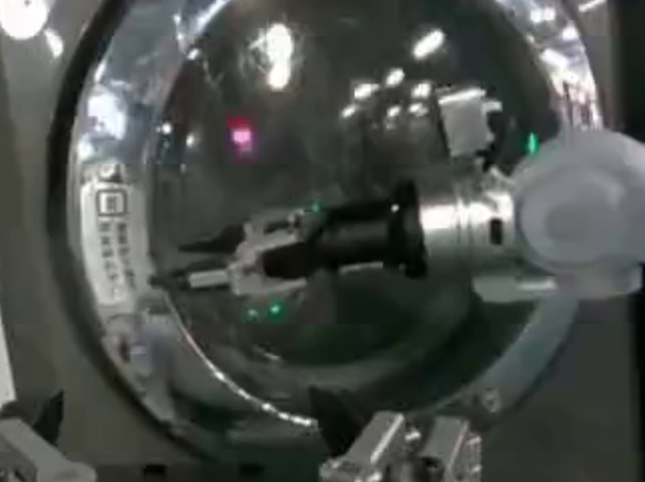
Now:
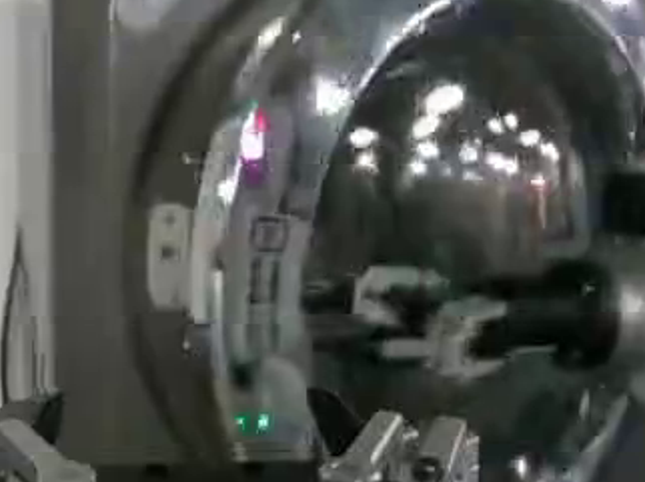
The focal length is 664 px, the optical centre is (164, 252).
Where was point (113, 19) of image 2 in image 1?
[1, 32]
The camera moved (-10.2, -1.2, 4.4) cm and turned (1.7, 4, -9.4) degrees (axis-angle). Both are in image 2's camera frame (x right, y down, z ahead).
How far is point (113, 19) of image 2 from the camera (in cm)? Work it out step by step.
Same point in image 1: (1, 32)
Lens distortion: small
With the camera's turn undone = (1, 32) rotated by (-1.7, -4, 9.4) degrees = (-10, 22)
Parallax in x = -10 - 113 = -123 px
Pixels from centre = -10 - 164 = -174 px
Depth = (focal length * move right - pixels from centre * move ahead) / parallax = (664 * (-10.2) - (-174) * 4.4) / (-123) = (-6772.8 - (-765.6)) / (-123) = -6007.2 / (-123) = 48.8 cm
